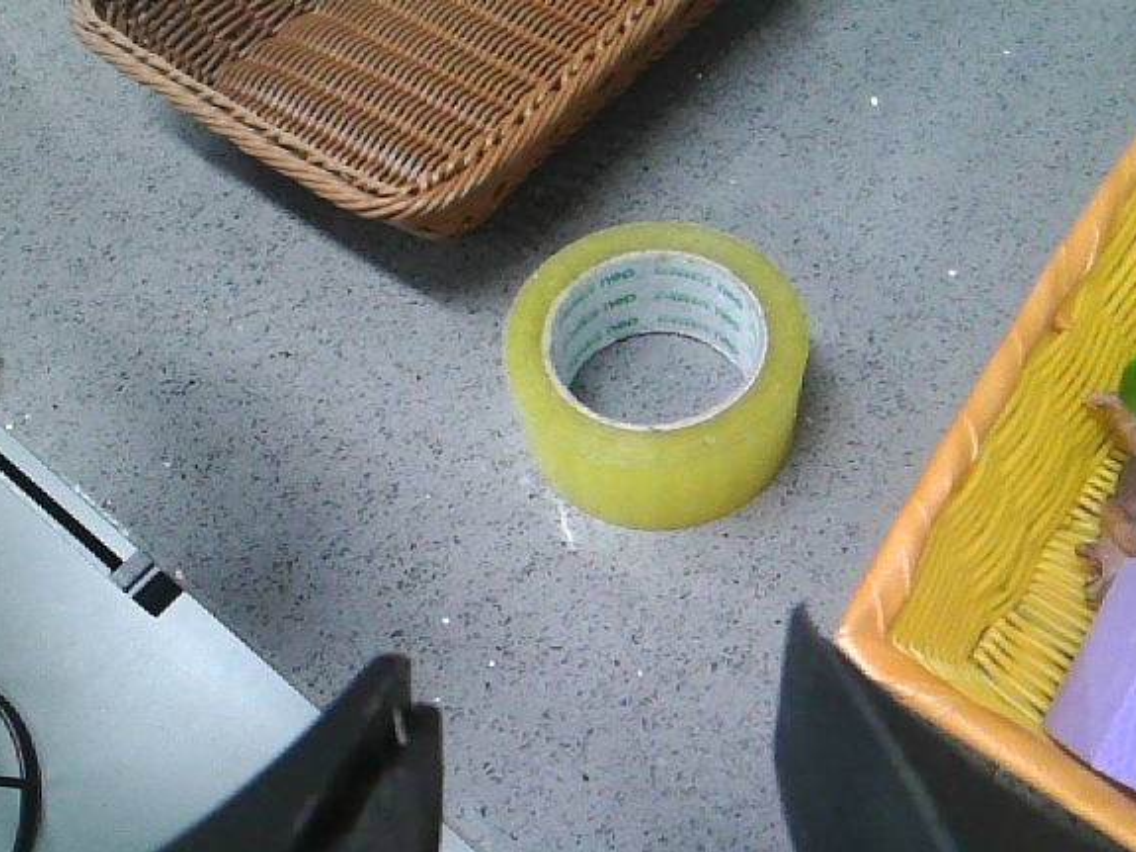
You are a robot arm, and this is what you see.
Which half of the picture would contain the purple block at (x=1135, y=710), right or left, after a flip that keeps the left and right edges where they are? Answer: right
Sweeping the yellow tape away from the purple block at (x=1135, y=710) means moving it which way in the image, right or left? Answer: left
